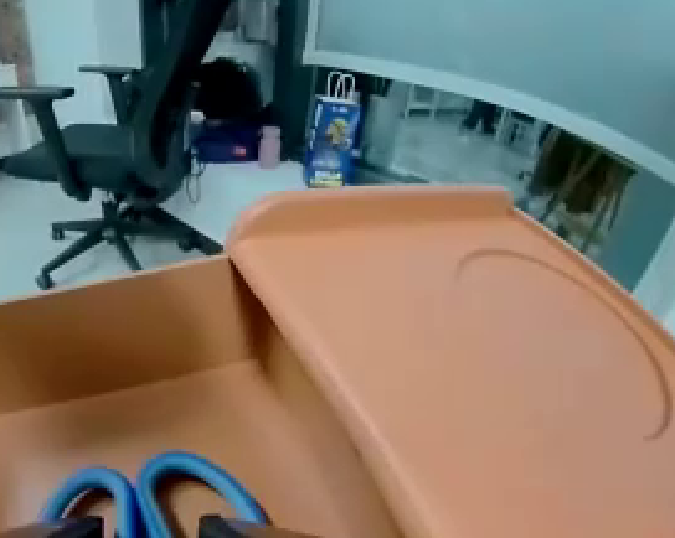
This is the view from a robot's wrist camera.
Q: How far away does the spot at 425,164 sit from the point where this was shot?
[1] 0.72 meters
[2] 1.49 meters
[3] 6.35 meters
[4] 3.08 meters
A: [2]
Q: How far away does the spot at 234,26 sit from the point where this was shot?
[1] 1.04 meters
[2] 1.53 meters
[3] 0.71 meters
A: [2]
Q: How far away does the spot at 219,214 sit from the point where this was shot?
[1] 0.69 meters
[2] 0.17 meters
[3] 0.34 meters
[4] 1.39 meters
A: [4]
Q: How far away does the spot at 177,30 sit from the point where this was shot?
[1] 1.39 meters
[2] 0.52 meters
[3] 0.85 meters
A: [3]
Q: How far away does the spot at 227,132 sit from the point where this was shot?
[1] 1.38 meters
[2] 0.71 meters
A: [1]
Q: How far away does the spot at 291,132 sit from the point where this was shot?
[1] 1.44 meters
[2] 2.57 meters
A: [1]
Q: how far away is the spot at 152,105 from the camera in this shot
[1] 7.33 meters
[2] 0.94 meters
[3] 1.86 meters
[4] 3.69 meters
A: [2]
